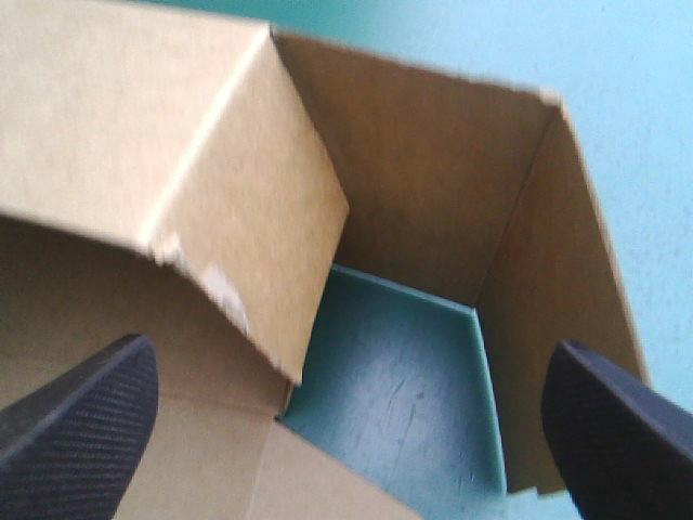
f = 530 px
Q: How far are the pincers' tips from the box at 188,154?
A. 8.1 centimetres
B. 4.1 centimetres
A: A
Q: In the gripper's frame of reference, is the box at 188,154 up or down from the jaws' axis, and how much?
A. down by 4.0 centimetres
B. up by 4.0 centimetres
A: B
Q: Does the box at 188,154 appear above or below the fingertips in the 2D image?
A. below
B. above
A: B
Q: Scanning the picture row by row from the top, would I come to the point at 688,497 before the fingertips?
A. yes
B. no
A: B
